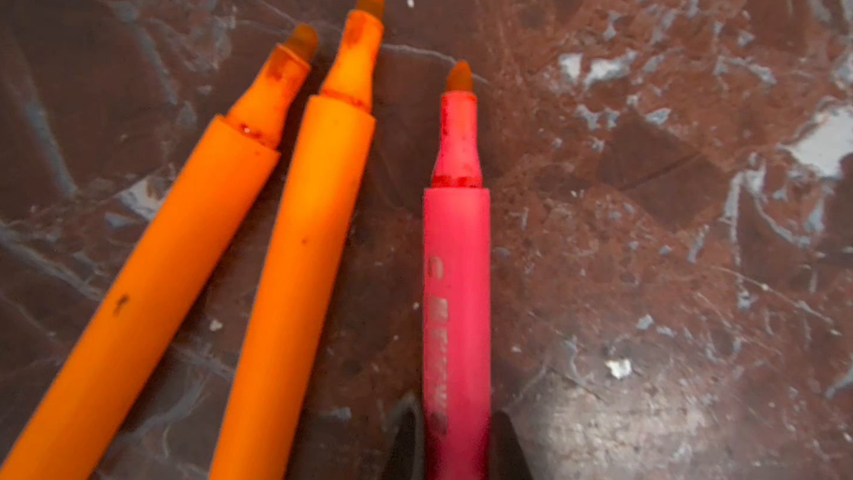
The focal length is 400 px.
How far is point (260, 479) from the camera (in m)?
0.087
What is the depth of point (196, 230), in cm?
8.6
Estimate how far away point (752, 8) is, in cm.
10.3
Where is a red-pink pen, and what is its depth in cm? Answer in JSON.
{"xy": [455, 204], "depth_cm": 8.4}
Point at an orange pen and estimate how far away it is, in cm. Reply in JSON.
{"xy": [96, 387], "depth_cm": 8.5}
